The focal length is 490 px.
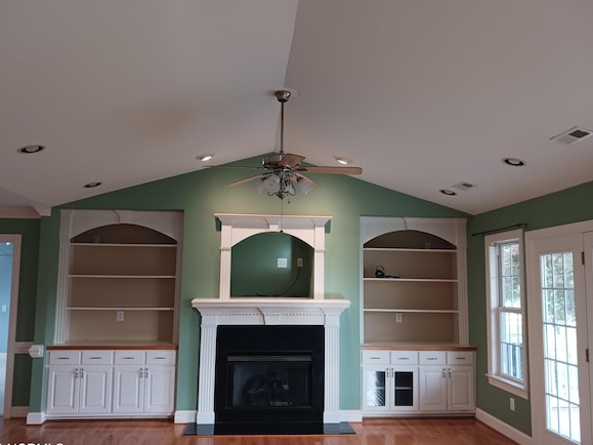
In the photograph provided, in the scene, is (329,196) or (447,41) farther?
(329,196)

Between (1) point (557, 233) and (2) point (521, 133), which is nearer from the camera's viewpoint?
(2) point (521, 133)

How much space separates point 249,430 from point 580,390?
317 cm

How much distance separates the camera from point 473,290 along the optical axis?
5909 mm

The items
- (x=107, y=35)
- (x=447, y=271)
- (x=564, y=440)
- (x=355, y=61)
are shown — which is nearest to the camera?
(x=107, y=35)

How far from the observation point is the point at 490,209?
5.54 m

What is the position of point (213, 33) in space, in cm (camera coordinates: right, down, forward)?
(-47, -107, 275)

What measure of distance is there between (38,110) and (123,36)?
0.96 metres

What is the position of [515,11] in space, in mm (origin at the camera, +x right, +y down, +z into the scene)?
(1020, -980, 2287)

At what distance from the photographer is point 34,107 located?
9.86 feet

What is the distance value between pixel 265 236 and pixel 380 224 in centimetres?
144

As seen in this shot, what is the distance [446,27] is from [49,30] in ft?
6.42

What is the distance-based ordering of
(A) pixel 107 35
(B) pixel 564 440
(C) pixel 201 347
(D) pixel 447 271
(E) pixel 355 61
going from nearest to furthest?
1. (A) pixel 107 35
2. (E) pixel 355 61
3. (B) pixel 564 440
4. (C) pixel 201 347
5. (D) pixel 447 271

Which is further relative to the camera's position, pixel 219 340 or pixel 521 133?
pixel 219 340

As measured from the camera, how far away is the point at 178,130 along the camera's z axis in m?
4.15

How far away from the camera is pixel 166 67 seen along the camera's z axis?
2.94 meters

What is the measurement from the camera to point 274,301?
17.6ft

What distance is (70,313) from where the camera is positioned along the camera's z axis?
5.87 metres

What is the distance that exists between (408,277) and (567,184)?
257 cm

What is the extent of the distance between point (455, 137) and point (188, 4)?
2.37m

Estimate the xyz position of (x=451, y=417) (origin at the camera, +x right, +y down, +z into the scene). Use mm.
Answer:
(1825, 2304, 5758)

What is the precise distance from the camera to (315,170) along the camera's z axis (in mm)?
3532

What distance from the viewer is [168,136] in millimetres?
4230
